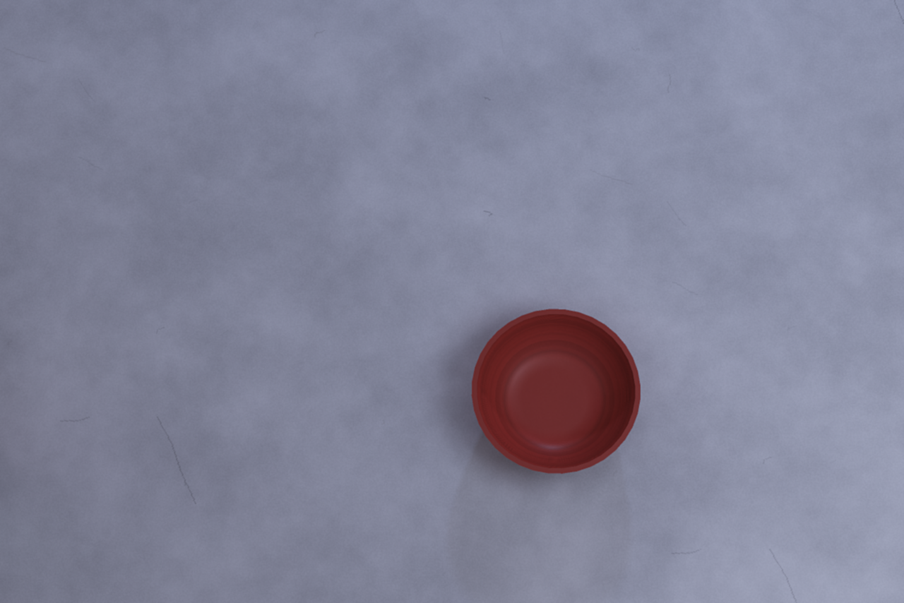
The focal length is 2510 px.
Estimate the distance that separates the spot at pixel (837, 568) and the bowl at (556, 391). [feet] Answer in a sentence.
The estimated distance from the bowl at (556, 391) to the spot at pixel (837, 568) is 0.6 feet.
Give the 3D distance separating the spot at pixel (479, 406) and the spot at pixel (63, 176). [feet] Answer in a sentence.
The spot at pixel (479, 406) and the spot at pixel (63, 176) sit about 0.9 feet from each other.
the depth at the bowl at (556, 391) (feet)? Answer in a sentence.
Along the camera's viewing axis, the bowl at (556, 391) is 4.7 feet out.
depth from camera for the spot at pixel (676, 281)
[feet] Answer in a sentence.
As far as I can tell, the spot at pixel (676, 281) is 4.7 feet from the camera.
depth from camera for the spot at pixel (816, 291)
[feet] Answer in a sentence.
The distance from the camera to the spot at pixel (816, 291) comes out to 4.7 feet.
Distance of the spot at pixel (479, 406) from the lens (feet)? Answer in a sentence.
The z-distance from the camera to the spot at pixel (479, 406) is 4.6 feet.
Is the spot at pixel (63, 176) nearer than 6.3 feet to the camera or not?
Yes
